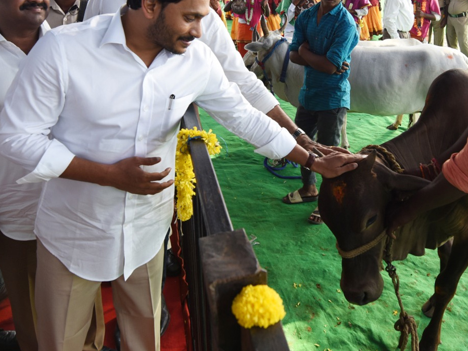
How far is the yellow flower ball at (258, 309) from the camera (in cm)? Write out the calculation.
Opposite edges: (231, 306), (284, 306)
Physical span ≈ 11.4 cm
Span in the image = 284 - 231 = 53 px
Focal length ≈ 410 px
Distance = focal length · physical span / span in the image = 410 · 11.4 / 53 = 88.2 cm
